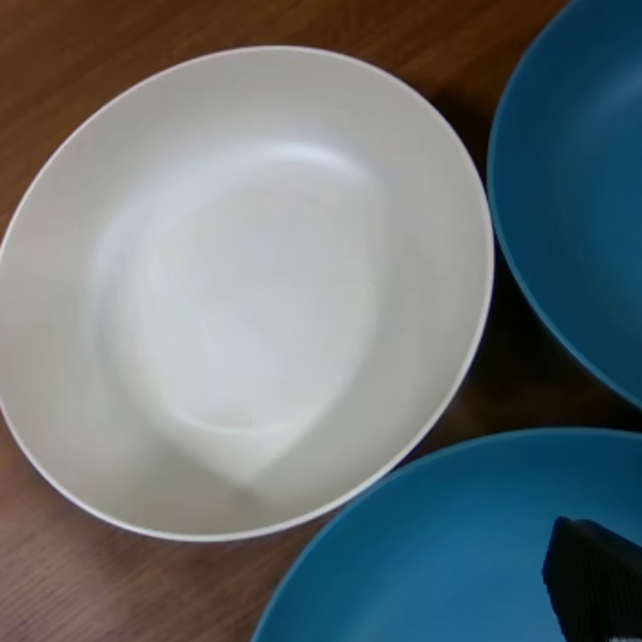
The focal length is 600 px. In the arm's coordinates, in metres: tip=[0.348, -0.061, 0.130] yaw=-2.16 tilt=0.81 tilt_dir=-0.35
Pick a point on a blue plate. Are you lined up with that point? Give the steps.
Blue plate: at (416, 582)
Going straight down, the gripper lands at: (358, 544)
Offset right in the picture: about 0.016 m
Offset up in the picture: about -0.012 m
Picture right, in the arm's axes = (cos(yaw), sin(yaw)) = (cos(-2.16), sin(-2.16)) = (-0.556, -0.831)
Picture up, in the arm's axes = (-sin(yaw), cos(yaw)) = (0.831, -0.556)
Move = offset right * picture right + offset up * picture up = 0.016 * (-0.556, -0.831) + (-0.012) * (0.831, -0.556) = (-0.019, -0.007) m
New position = tip + move = (0.348, -0.061) + (-0.019, -0.007) = (0.329, -0.068) m
Length of the move = sqrt((-0.019)^2 + (-0.007)^2) = 0.02025 m
Lined up (within 0.02 m)? 0.02025 >= 0.02, so no
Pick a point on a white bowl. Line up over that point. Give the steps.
White bowl: at (244, 267)
Going straight down, the gripper lands at: (358, 544)
Offset right in the picture: about -0.053 m
Offset up in the picture: about 0.121 m
Picture right, in the arm's axes = (cos(yaw), sin(yaw)) = (cos(-2.16), sin(-2.16)) = (-0.556, -0.831)
Picture up, in the arm's axes = (-sin(yaw), cos(yaw)) = (0.831, -0.556)
Move = offset right * picture right + offset up * picture up = -0.053 * (-0.556, -0.831) + 0.121 * (0.831, -0.556) = (0.130, -0.023) m
New position = tip + move = (0.348, -0.061) + (0.130, -0.023) = (0.478, -0.084) m
Length of the move = sqrt(0.130^2 + (-0.023)^2) = 0.132 m
Lined up already (within 0.02 m)? 0.132 >= 0.02, so no
